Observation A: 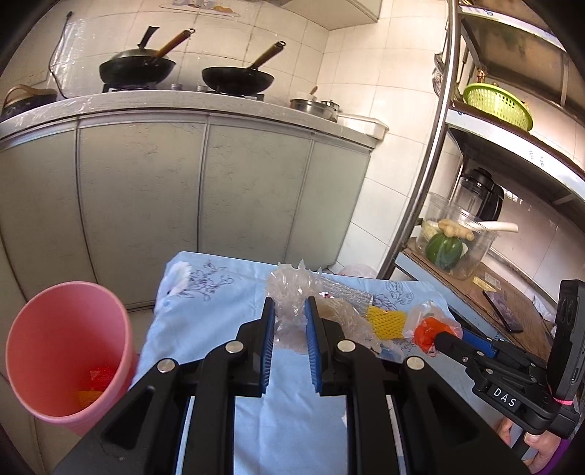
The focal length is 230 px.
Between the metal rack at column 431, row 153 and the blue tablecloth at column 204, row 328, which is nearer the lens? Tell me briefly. The blue tablecloth is closer to the camera.
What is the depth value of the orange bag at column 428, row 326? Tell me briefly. 16.1 centimeters, roughly.
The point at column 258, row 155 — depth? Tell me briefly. Maybe 68.8 centimeters.
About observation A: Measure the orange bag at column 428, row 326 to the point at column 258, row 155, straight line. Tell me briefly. roughly 68.3 centimeters
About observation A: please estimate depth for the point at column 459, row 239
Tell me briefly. That's 42.5 centimeters.
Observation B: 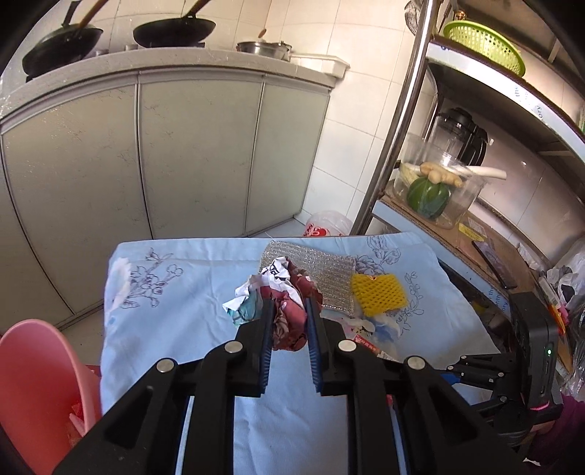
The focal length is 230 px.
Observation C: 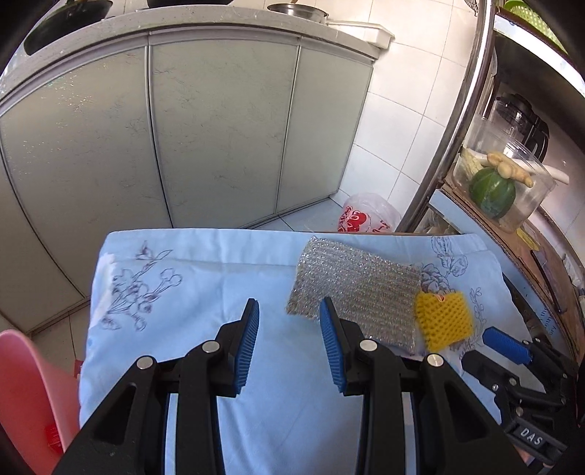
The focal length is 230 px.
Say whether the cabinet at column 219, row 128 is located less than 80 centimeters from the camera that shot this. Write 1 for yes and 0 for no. 1
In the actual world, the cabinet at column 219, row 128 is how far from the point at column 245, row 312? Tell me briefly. Roughly 54.3 centimeters.
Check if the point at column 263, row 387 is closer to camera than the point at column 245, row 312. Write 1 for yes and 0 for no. 0
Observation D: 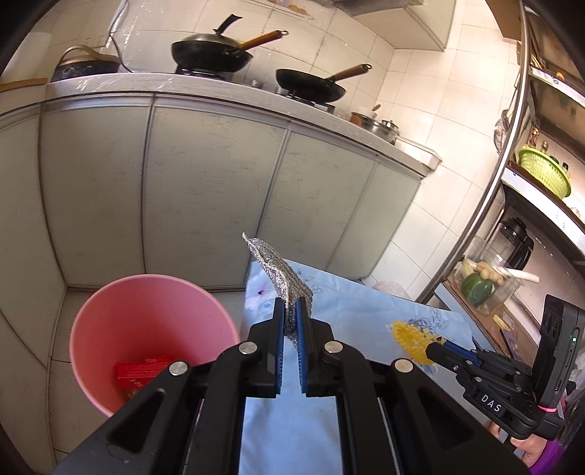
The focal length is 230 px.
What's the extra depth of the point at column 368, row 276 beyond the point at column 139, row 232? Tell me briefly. Roughly 71.5 centimeters.
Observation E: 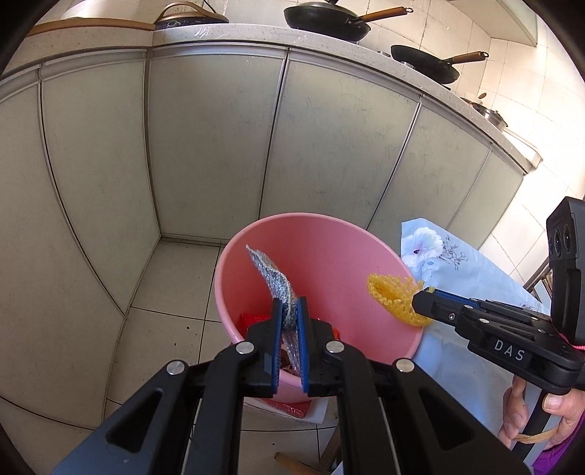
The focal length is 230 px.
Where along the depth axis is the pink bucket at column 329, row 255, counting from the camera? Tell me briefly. It's about 32.1 centimeters away.
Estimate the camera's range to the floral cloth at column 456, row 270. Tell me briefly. Maybe 27.8 centimeters.
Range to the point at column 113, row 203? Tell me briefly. Around 42.3 centimeters.
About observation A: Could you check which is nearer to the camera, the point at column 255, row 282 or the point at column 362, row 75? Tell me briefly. The point at column 255, row 282, it seems.
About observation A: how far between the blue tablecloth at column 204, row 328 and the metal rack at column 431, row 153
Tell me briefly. Roughly 57.0 centimeters.
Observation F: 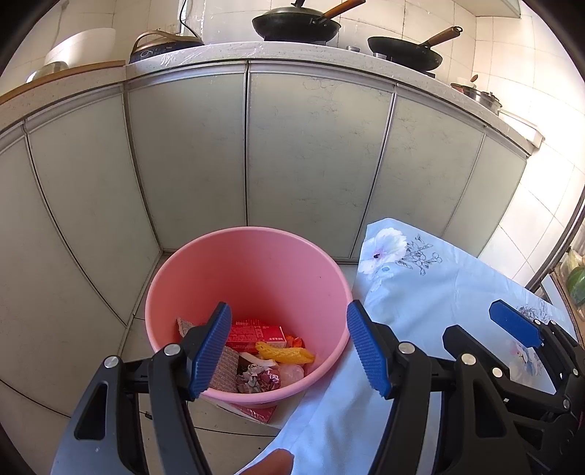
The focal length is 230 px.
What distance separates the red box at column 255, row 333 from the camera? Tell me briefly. 34.3 centimeters, roughly.
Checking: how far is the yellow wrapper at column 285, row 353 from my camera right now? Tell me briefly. About 30.9 centimeters.
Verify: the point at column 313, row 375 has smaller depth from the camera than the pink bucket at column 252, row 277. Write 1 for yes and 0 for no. 1
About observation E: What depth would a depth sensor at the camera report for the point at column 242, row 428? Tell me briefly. 43.1 centimeters.
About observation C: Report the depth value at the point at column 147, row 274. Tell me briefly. Its depth is about 16.1 centimeters.
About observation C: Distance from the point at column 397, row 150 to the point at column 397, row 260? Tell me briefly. 71.6 centimeters or so.
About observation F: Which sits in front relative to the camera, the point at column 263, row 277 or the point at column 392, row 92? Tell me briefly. The point at column 263, row 277 is closest.
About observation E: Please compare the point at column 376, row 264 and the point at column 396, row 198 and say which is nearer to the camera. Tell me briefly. The point at column 376, row 264 is closer to the camera.
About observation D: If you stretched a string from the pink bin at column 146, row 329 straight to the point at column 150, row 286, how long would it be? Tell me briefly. Around 9.0 centimeters.
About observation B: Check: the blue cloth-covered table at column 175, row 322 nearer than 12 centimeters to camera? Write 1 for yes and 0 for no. 0
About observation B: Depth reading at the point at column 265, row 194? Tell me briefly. Looks like 92.8 centimeters.
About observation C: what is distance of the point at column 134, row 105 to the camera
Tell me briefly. The camera is 31.6 centimeters from the point at column 134, row 105.
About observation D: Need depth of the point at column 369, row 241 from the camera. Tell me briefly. It's 108.8 centimeters away.
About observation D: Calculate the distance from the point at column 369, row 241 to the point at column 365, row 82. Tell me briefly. 100.9 centimeters
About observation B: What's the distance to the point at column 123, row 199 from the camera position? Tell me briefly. Estimated at 48.0 centimeters.
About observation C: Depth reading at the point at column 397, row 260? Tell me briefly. Its depth is about 22.3 centimeters.
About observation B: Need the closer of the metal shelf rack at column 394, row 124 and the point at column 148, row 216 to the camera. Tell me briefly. The closer one is the metal shelf rack at column 394, row 124.
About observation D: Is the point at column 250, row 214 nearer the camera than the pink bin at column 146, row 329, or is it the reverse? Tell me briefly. That's the pink bin at column 146, row 329.
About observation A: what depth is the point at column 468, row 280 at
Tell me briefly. The camera is 45.3 centimeters from the point at column 468, row 280.
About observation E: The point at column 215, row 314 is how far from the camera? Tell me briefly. The point at column 215, row 314 sits about 65.6 centimeters away.
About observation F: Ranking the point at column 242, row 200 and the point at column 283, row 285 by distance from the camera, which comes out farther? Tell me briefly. The point at column 242, row 200, I'd say.
